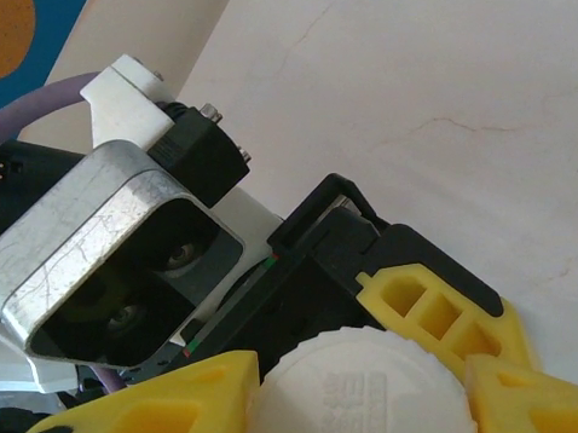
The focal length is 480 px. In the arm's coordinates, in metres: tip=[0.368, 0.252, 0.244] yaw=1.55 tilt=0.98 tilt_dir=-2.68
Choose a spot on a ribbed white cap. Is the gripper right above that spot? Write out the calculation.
Ribbed white cap: at (359, 413)
Spot straight below the gripper: (363, 376)
Gap right in the picture ≈ 0.005 m
Gap up in the picture ≈ -0.006 m
Picture right, in the arm's axes = (cos(yaw), sin(yaw)) = (cos(1.55), sin(1.55)) = (0.021, 1.000)
Picture up, in the arm's axes = (-sin(yaw), cos(yaw)) = (-1.000, 0.021)
Move = gap right × picture right + gap up × picture up = 0.005 × (0.021, 1.000) + (-0.006) × (-1.000, 0.021) = (0.006, 0.005) m
Goal = tip + move = (0.368, 0.252) + (0.006, 0.005) = (0.374, 0.257) m
Length of the move = √(0.006² + 0.005²) = 0.008 m
Lined up (within 0.02 m)? 0.008 < 0.02, so yes
